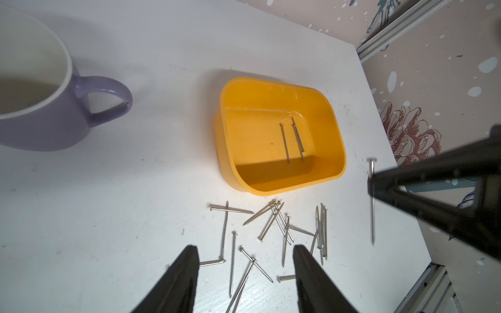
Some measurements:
**By how much, and which way, is the purple ceramic mug located at column 49, row 122 off to the side of the gripper (cm)? Return JSON. Count right as positive.**
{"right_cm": -14.8}

**Need depth of the purple ceramic mug located at column 49, row 122 from the camera. Use cm. Return JSON.**
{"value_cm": 13.0}

